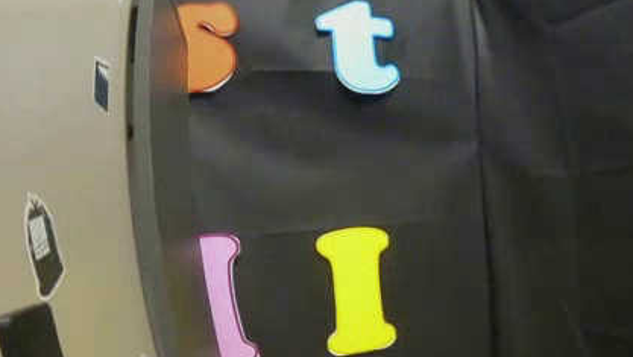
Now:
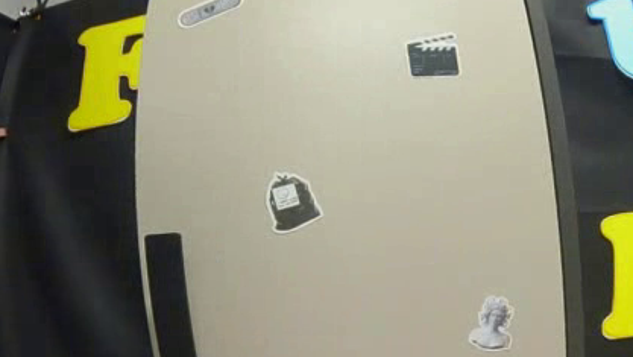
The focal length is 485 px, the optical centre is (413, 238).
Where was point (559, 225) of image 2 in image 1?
[143, 277]
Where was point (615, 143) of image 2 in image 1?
[333, 158]
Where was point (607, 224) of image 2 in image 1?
[324, 241]
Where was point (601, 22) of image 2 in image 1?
[329, 33]
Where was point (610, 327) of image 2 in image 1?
[337, 344]
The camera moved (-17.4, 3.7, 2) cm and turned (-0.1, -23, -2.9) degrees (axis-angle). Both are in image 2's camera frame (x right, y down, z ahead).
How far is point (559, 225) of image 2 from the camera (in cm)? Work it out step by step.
Match in image 1: (143, 277)
Lens distortion: too large to triangulate
Estimated depth ≈ 36.0 cm
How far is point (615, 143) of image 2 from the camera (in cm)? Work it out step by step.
Match in image 1: (333, 158)
Lens distortion: too large to triangulate
Estimated depth ≈ 87.0 cm
